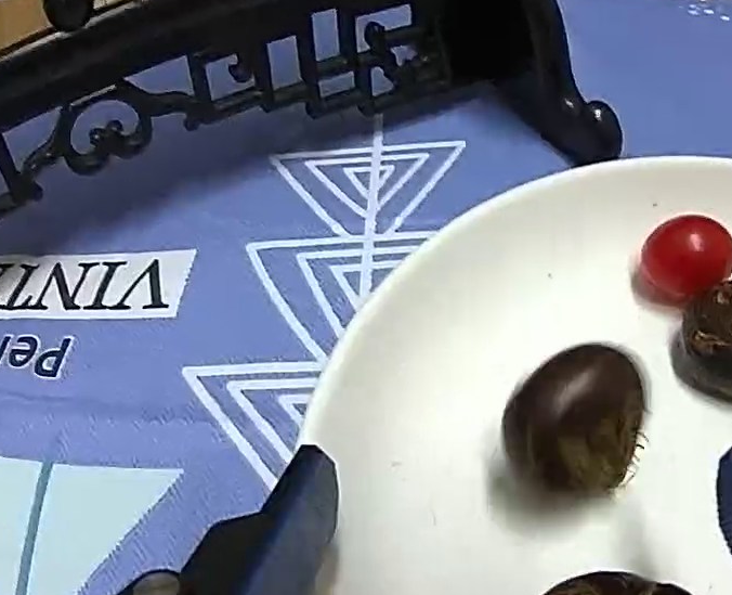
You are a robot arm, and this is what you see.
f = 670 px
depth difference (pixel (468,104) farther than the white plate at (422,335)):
13.2 cm
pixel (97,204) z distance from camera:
28.7 cm
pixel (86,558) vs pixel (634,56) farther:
Pixel (634,56)
